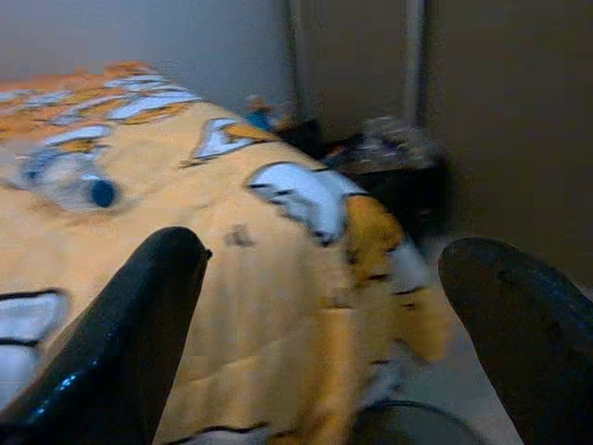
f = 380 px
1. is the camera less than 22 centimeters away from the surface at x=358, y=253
no
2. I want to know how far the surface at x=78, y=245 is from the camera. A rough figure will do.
35 centimeters
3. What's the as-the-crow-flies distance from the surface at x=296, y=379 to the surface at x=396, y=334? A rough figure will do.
21 centimeters
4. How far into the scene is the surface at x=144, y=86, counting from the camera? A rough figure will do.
90 centimeters
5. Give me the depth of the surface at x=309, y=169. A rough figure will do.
45 centimeters
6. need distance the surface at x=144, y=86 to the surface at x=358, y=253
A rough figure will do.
74 centimeters
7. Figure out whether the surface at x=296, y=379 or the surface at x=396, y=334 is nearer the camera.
the surface at x=296, y=379
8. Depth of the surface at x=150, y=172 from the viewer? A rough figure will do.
45 centimeters
